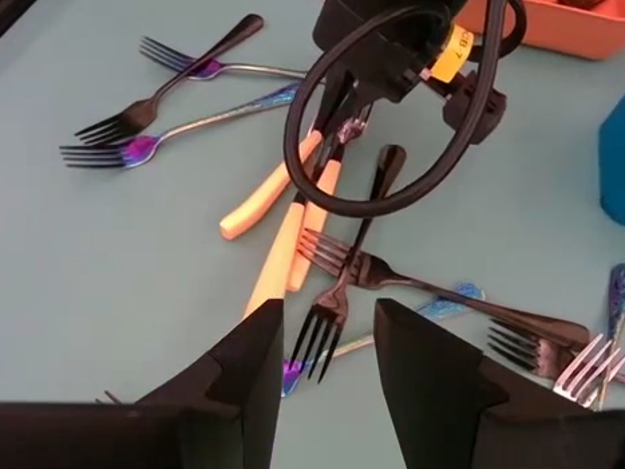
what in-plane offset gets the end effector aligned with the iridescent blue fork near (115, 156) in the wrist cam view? 5.6 inches to the left and 0.1 inches up
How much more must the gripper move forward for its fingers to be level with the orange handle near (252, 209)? 7.8 inches
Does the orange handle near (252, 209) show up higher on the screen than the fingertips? yes
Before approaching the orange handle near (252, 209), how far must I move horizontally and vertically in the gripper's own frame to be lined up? 1.4 inches to the left and 1.1 inches down
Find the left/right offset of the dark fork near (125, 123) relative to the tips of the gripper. 5.4 inches to the left
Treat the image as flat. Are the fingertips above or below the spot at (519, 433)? above
